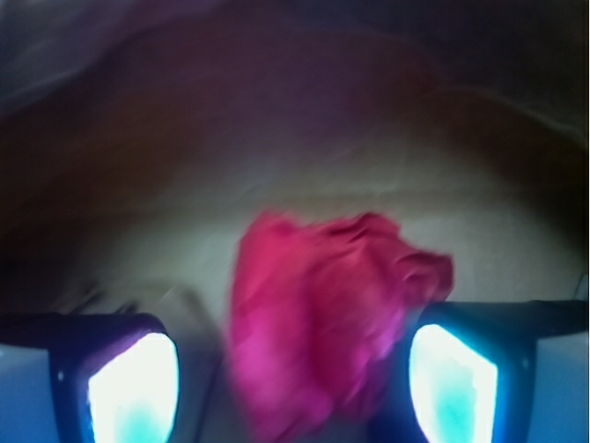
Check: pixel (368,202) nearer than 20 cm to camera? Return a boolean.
true
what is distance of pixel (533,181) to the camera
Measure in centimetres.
about 9.4 cm
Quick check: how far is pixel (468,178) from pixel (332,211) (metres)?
about 0.046 m
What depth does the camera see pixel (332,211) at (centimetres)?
about 9.6 cm
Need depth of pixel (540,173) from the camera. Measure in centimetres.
about 9.5 cm
